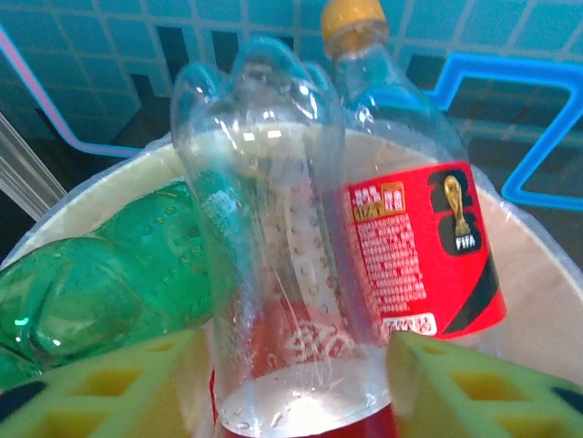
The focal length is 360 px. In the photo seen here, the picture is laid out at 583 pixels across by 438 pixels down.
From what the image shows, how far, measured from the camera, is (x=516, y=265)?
179mm

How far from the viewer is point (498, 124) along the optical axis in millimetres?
298

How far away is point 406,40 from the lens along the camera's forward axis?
9.92 inches

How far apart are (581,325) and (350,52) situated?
156 millimetres

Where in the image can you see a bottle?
(273, 228)

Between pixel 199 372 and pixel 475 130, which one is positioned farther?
pixel 475 130

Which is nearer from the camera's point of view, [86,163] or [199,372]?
[199,372]

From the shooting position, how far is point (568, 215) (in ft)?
1.235

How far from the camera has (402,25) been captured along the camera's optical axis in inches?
9.59

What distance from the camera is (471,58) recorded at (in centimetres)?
25.6

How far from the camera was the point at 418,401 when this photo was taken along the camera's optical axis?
0.074 meters

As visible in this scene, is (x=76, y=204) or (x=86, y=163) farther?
(x=86, y=163)

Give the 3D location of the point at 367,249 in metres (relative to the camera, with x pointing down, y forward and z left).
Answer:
(0.012, 0.134, -0.029)

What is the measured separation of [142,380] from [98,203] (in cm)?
13.9

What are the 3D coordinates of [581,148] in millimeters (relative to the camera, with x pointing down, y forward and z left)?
(-61, 305, -253)

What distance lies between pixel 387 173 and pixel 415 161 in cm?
1.2

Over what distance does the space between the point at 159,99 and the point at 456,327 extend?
1.006 ft

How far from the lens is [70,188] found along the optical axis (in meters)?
0.470
